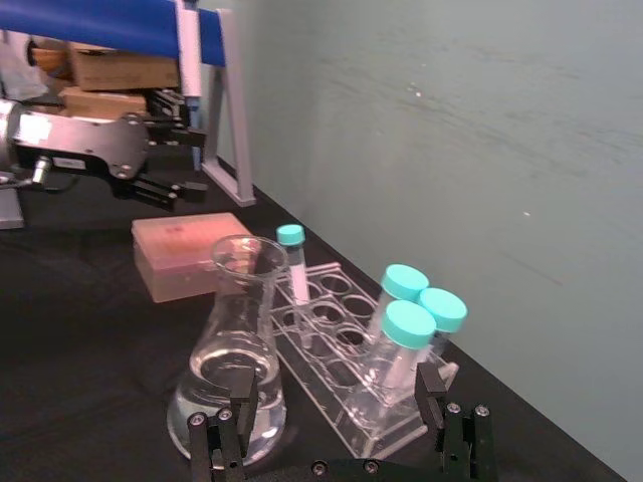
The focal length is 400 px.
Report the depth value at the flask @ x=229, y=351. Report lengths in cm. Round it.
24
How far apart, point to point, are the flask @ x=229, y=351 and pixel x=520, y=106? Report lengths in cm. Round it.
68
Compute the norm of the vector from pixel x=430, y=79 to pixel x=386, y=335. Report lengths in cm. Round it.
72
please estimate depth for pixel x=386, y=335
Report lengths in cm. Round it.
26
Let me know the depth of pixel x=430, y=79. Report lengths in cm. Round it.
82
